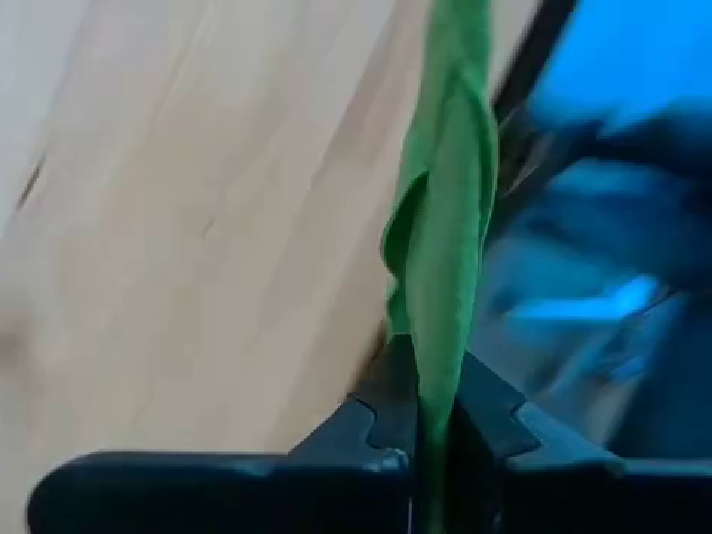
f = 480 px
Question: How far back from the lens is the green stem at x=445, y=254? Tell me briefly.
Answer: 8.3 centimeters from the camera.

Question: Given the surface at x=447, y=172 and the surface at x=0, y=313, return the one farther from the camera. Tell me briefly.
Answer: Farther: the surface at x=0, y=313

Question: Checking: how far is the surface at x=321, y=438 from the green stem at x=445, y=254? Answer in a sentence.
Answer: I get 3.8 centimeters.

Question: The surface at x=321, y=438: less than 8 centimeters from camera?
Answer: Yes.

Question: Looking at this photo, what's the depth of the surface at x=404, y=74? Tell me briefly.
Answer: Estimated at 29.0 centimeters.

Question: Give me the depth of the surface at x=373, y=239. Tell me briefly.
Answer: Looks like 32.0 centimeters.

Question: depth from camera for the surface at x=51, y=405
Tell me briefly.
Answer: Roughly 27.9 centimeters from the viewpoint.

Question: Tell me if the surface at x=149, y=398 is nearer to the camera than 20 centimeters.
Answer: No.

